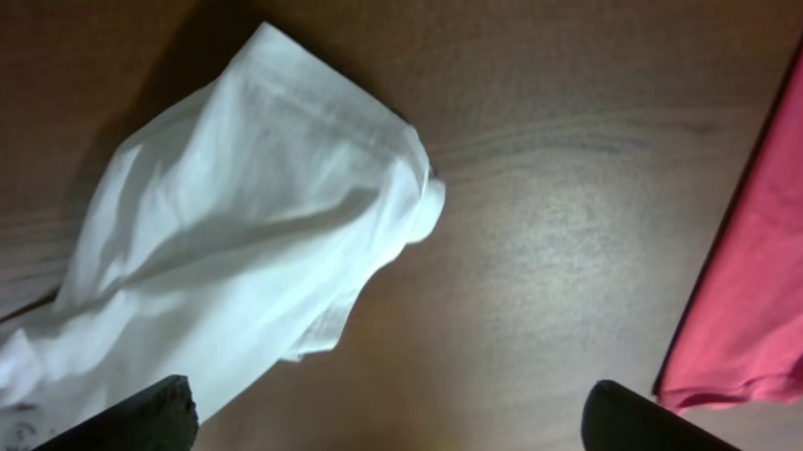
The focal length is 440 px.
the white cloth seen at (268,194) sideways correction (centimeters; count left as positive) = 5.6
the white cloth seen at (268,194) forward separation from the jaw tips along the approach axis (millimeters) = 119
